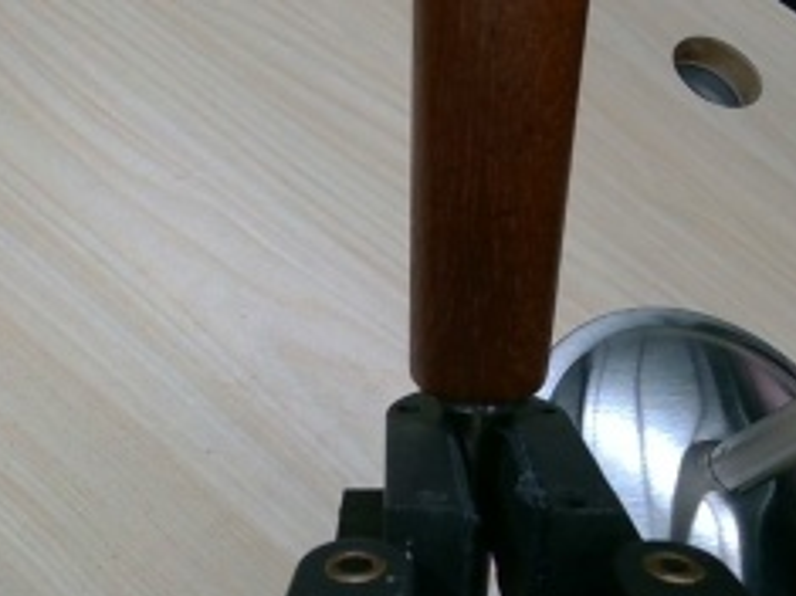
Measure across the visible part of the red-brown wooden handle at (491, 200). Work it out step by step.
Physical span: about 1.8 cm
Endpoints: (415, 199), (564, 202)
Span in pixels = sqrt((564 - 415)^2 + (202 - 199)^2) = 149 px
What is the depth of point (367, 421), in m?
0.258
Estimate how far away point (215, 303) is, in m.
0.265
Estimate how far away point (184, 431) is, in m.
0.244
